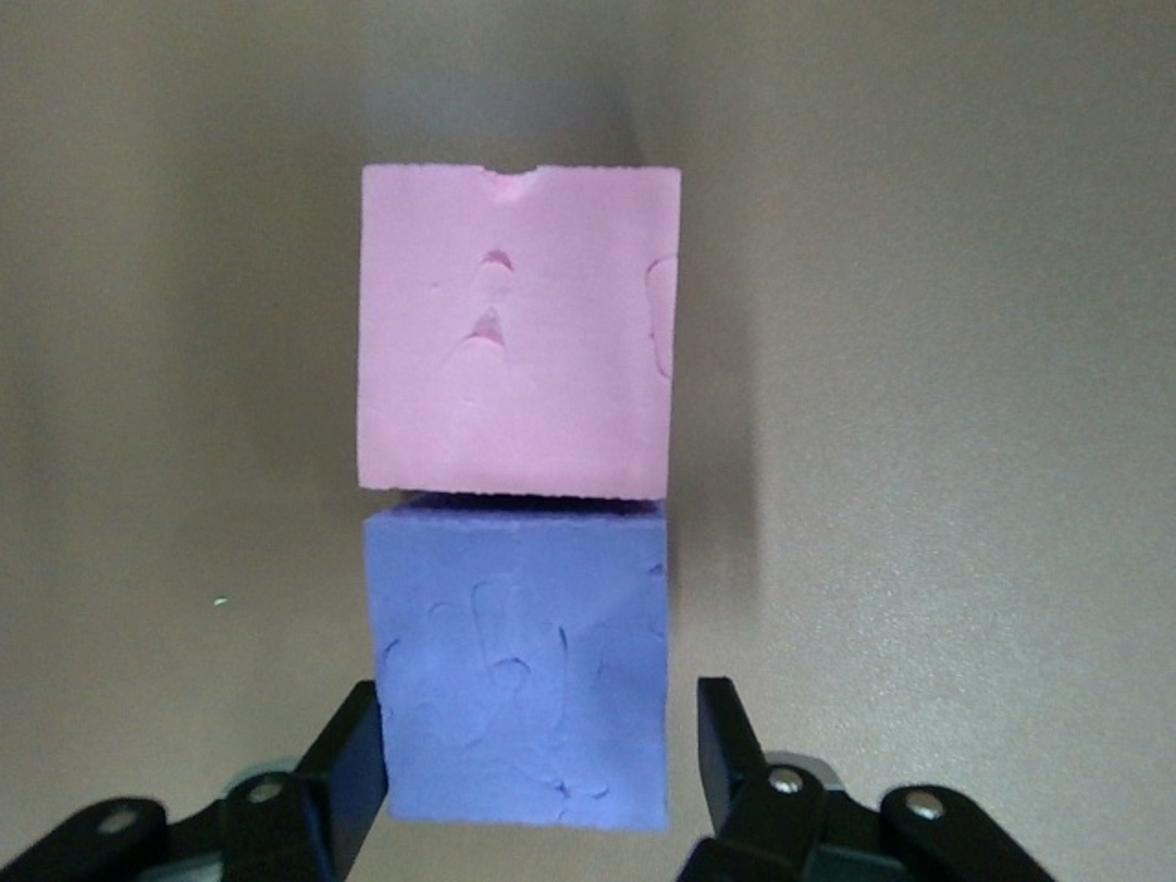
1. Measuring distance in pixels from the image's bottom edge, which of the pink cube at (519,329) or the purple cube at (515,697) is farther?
the pink cube
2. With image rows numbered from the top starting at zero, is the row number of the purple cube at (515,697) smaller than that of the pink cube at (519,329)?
no
